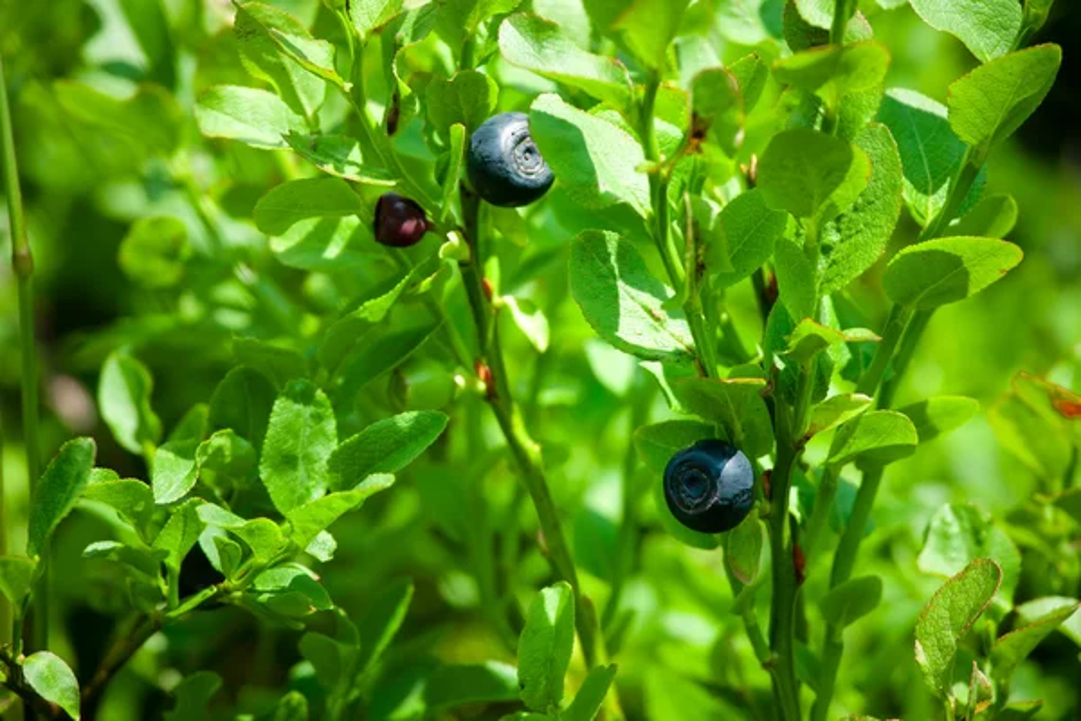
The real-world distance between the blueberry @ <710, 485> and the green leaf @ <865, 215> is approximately 3cm.
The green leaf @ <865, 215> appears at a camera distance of 15cm.
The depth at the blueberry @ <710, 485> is 15cm.
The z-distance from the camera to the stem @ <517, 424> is 18cm.
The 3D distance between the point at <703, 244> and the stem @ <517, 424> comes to 4cm.
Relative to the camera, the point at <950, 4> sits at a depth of 16cm.
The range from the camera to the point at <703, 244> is 15cm.
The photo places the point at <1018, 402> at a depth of 19cm.
